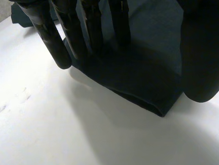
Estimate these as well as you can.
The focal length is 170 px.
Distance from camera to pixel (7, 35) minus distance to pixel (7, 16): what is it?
-7.7 inches

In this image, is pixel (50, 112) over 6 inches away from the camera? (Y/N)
Y

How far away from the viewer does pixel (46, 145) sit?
8.3 inches

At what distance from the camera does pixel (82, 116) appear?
8.6 inches

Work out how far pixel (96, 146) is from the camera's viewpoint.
7.5 inches

